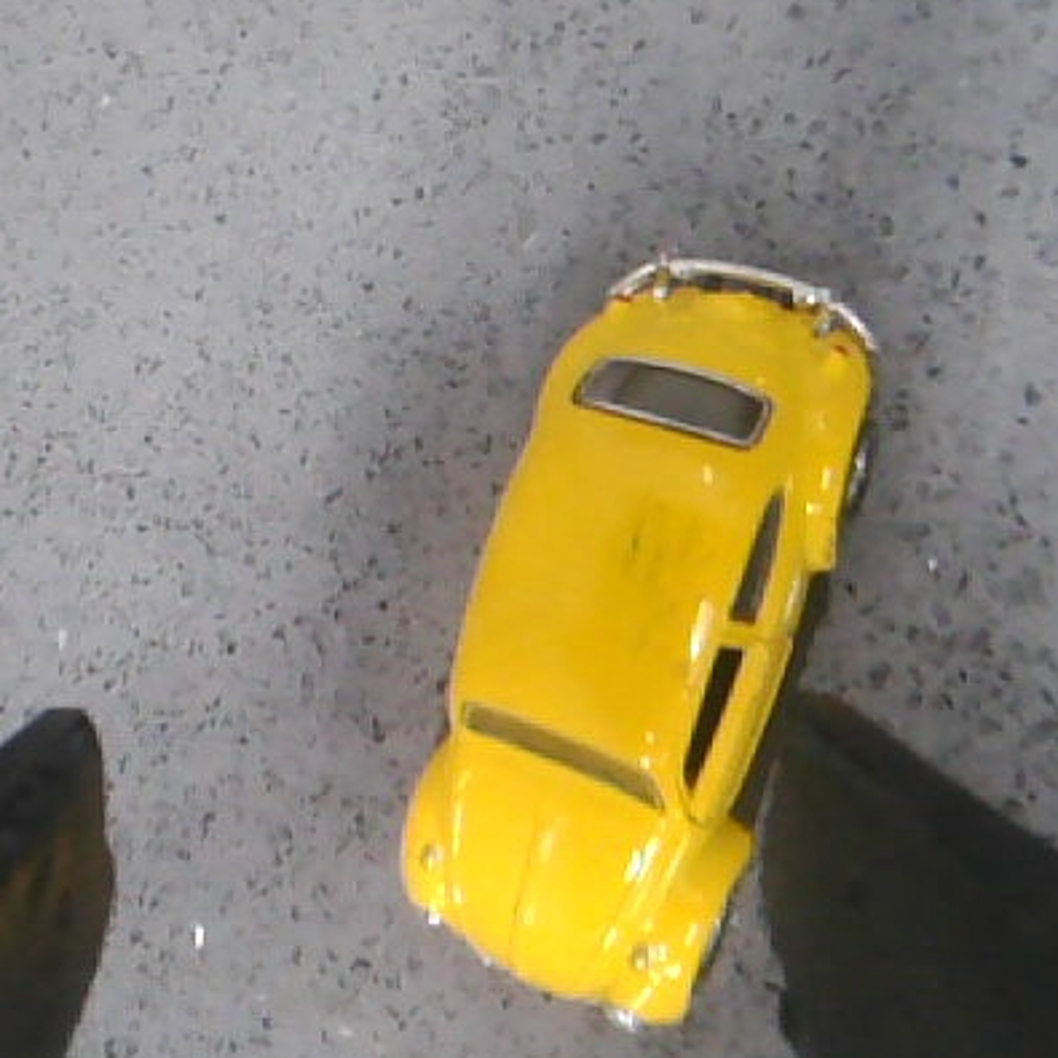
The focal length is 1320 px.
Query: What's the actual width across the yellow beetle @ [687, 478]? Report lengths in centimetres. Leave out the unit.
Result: 4.4
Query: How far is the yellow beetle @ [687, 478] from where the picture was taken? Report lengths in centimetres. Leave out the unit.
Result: 17.2
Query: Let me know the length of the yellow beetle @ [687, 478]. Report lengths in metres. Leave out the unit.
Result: 0.108
